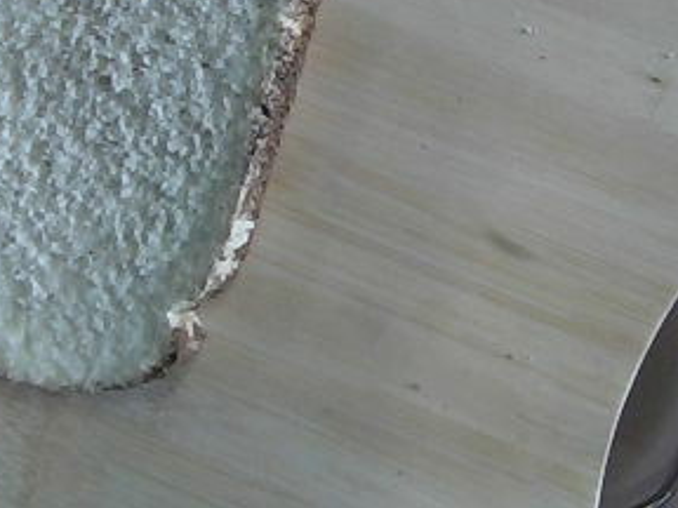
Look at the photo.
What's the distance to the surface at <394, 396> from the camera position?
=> About 31.6 centimetres
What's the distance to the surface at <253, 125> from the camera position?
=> About 30.1 centimetres
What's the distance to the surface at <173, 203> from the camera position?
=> About 31.3 centimetres
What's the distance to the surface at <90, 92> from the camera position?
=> About 31.2 centimetres
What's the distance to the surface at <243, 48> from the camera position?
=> About 29.8 centimetres
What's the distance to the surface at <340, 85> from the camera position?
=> About 30.2 centimetres
